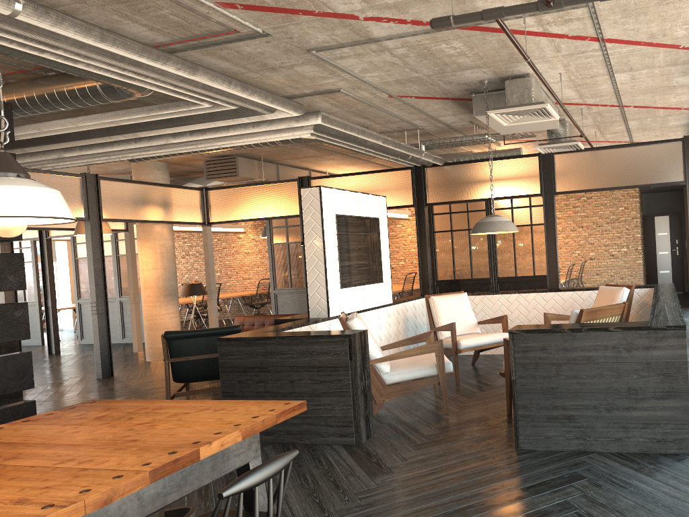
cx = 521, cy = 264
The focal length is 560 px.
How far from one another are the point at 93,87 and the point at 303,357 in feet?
8.81

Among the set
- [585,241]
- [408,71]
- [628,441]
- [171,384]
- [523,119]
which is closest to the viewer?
[628,441]

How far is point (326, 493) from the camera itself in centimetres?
330

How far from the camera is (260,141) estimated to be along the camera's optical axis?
6.11 m

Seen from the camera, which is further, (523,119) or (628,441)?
(523,119)

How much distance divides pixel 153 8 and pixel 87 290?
1032cm

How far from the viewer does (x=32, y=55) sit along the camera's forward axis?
350 centimetres

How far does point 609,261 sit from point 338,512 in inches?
396

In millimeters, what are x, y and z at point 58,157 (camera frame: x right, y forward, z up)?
(-5117, 6180, 1173)

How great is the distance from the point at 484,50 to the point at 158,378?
5.99m

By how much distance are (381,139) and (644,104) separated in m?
3.27

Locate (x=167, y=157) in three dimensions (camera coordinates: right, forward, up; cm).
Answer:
(-431, 681, 129)

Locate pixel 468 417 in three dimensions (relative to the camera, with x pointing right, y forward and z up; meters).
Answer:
(-0.44, 4.66, -1.28)

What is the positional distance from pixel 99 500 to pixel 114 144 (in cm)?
577

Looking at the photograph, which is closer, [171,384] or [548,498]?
[548,498]

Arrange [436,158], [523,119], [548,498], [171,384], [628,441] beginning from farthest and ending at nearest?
[436,158] > [171,384] > [523,119] > [628,441] > [548,498]

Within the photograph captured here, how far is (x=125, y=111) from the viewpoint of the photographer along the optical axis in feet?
15.8

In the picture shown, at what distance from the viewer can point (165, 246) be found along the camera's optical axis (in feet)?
28.7

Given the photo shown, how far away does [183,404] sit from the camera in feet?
7.94

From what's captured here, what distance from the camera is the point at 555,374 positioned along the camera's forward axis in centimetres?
375

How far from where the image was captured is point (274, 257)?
1034 cm

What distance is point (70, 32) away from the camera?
3.08 m

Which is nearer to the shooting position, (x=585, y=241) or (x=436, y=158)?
(x=436, y=158)
